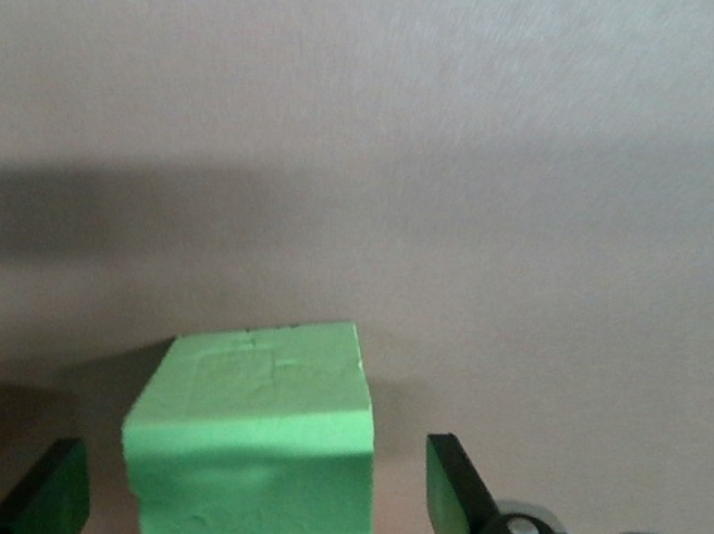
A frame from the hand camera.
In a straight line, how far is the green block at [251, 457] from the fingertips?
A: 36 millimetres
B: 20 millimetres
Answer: A
